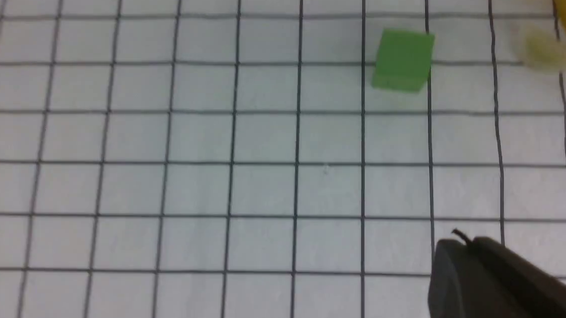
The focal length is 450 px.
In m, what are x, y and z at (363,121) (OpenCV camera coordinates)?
(0.060, -0.028, 0.338)

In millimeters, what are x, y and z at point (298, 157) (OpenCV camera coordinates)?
(12, -1, 336)

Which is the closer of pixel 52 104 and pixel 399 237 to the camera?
pixel 399 237

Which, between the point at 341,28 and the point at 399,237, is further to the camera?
the point at 341,28

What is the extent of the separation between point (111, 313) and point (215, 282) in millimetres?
77

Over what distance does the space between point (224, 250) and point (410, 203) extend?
138 mm

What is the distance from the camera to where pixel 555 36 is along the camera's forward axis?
34.1cm

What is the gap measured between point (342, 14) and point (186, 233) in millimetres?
207

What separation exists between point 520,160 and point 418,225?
8.7 centimetres

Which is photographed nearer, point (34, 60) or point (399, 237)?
point (399, 237)

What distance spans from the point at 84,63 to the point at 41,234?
5.34 inches

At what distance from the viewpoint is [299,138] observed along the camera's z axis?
338 mm

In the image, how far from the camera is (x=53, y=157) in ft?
1.144

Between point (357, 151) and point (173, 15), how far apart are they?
183mm

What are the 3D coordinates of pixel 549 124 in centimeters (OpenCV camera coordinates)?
(19.4, -2.5, 32.8)

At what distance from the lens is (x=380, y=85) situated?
0.332 m

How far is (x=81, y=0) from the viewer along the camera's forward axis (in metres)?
0.375

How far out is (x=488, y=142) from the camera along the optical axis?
12.94 inches

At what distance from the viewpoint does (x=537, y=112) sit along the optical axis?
33.1 centimetres

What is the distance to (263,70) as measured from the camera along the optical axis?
0.351 m

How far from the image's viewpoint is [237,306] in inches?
12.59
